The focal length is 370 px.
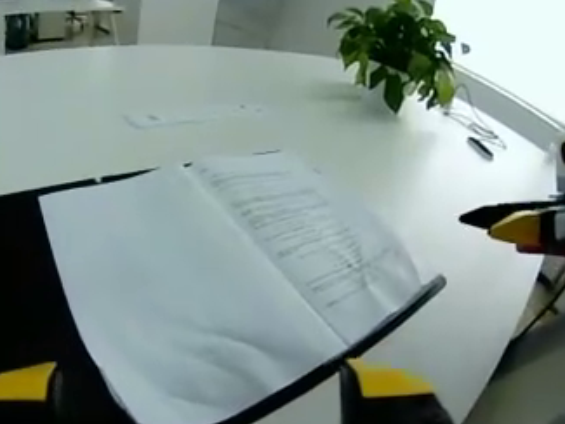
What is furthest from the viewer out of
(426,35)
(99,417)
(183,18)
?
(183,18)

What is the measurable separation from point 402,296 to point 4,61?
1.01m

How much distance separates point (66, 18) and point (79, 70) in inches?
177.31

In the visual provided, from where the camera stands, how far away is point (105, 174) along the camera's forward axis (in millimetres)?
405

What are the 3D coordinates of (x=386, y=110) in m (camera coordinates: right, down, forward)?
(0.315, -0.289, 1.018)

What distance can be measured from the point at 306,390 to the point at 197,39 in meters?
3.16

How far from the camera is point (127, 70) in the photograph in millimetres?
765

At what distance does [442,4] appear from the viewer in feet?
6.90

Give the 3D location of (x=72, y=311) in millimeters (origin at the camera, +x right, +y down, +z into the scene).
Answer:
(-160, 80, 243)

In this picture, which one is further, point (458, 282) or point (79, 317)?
point (458, 282)

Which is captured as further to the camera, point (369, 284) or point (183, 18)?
point (183, 18)

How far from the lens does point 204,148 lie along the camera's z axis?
0.52m

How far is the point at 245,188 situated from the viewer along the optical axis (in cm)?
44.3

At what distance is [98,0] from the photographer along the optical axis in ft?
7.05

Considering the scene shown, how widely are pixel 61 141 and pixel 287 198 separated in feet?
1.06

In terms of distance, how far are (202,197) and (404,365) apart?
279 mm

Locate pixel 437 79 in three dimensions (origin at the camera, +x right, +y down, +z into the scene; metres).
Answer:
(0.461, -0.366, 0.939)

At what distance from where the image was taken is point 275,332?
285mm

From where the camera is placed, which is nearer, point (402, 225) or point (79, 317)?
point (79, 317)

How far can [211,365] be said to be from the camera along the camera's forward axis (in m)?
0.25

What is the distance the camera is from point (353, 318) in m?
0.32

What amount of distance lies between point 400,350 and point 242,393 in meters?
0.16

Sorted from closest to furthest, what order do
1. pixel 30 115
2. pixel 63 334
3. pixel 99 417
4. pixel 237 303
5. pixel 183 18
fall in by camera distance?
pixel 99 417
pixel 63 334
pixel 237 303
pixel 30 115
pixel 183 18
